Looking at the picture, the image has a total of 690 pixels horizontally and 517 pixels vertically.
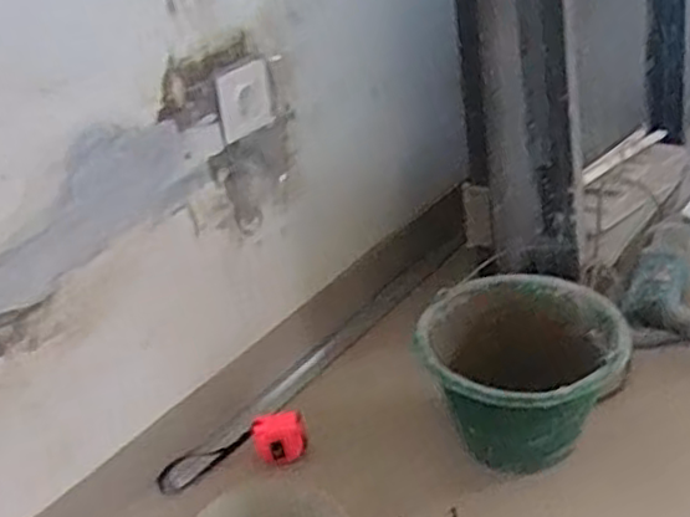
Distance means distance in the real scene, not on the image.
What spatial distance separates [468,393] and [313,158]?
1.375 ft

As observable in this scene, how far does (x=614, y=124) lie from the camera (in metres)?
1.663

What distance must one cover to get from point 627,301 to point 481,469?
0.416m

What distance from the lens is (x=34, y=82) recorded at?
2.615ft

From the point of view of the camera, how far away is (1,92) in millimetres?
762

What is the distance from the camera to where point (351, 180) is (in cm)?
131.2

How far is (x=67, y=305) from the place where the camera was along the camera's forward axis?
2.949 ft

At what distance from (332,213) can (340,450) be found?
362mm

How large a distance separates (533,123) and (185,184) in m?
0.535

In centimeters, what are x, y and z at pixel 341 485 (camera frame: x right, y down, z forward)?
(-0.5, 29.7, 107.2)

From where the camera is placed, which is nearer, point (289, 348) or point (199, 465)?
point (199, 465)

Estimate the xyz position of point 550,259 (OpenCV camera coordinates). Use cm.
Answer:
(33.1, 0.1, 130.9)

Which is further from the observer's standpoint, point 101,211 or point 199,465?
point 199,465

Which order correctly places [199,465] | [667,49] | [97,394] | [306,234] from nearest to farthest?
[97,394] → [199,465] → [306,234] → [667,49]

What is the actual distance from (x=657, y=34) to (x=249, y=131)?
3.713ft

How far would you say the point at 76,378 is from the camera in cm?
94.0

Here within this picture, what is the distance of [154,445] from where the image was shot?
108.3cm

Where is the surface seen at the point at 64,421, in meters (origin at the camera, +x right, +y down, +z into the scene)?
(-0.321, 0.187, 0.953)

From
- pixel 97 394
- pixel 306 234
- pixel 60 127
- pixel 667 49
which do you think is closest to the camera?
pixel 60 127

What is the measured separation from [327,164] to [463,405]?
0.431 meters

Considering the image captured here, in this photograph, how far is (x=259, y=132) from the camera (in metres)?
1.094

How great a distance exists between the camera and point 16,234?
84.6 cm
